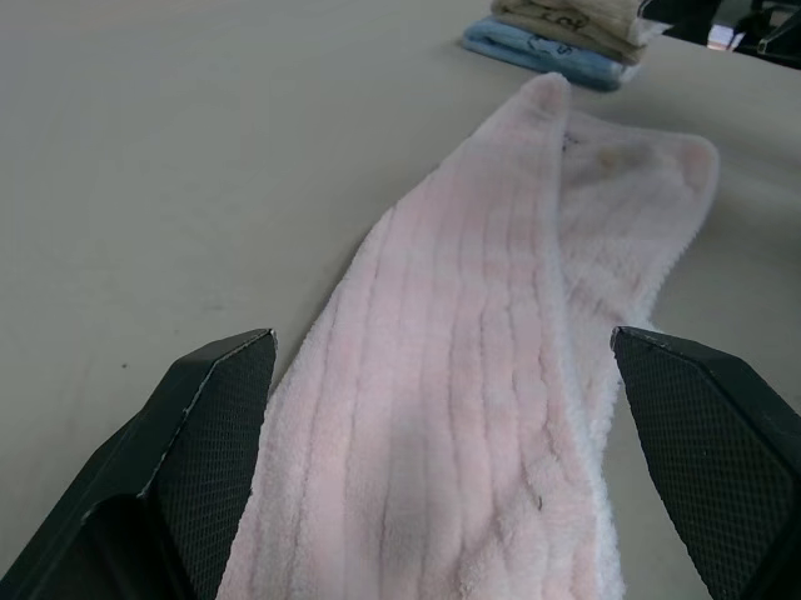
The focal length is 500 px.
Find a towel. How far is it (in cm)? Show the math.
Location: (491, 38)
Edges: (467, 29), (621, 82)
Size in pixels = √((621 − 467)² + (82 − 29)²) = 163 px
Real size ≈ 16.4 cm
Depth = focal length × real size / size in pixels = 500 × 16.4 / 163 = 50.3 cm
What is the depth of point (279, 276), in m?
0.231
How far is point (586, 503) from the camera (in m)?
0.151
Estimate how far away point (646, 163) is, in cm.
35.0
